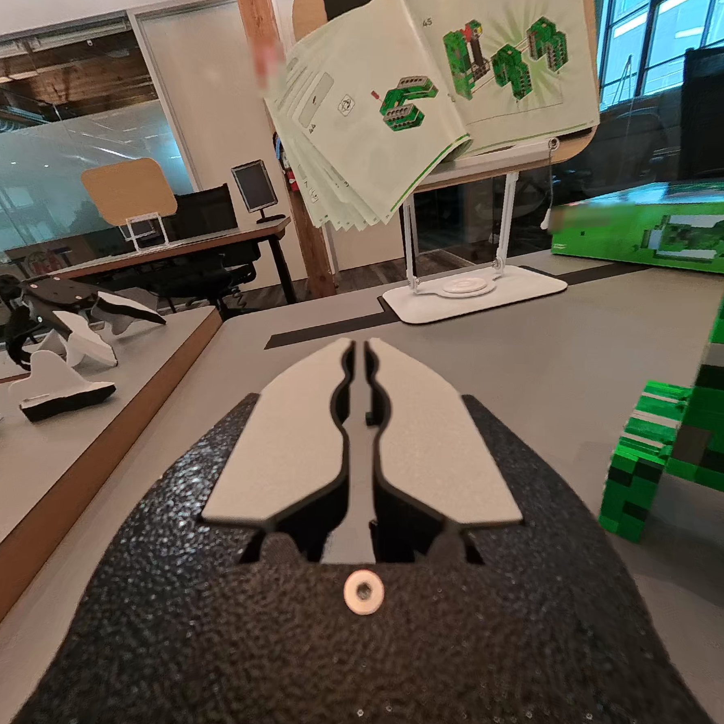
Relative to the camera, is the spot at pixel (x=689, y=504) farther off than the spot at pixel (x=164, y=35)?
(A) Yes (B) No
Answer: (B)
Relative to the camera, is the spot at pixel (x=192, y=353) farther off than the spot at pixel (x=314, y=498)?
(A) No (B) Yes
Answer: (B)
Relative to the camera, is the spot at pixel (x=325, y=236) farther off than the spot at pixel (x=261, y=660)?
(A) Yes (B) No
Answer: (A)
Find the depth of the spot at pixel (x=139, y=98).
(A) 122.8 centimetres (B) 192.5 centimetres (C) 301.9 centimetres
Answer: (C)
